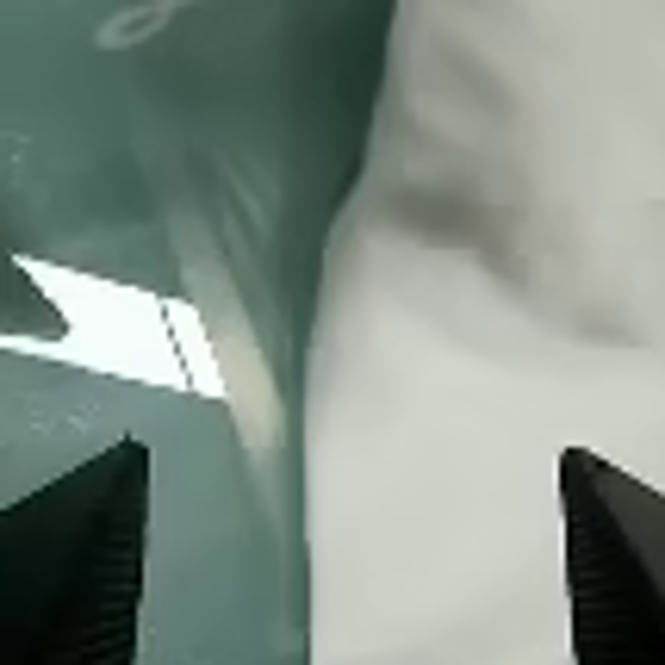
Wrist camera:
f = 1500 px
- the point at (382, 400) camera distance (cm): 21.2
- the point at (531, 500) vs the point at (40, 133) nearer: point at (40, 133)
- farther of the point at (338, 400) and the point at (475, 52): point at (338, 400)
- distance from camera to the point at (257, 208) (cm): 17.7
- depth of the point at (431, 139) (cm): 18.2
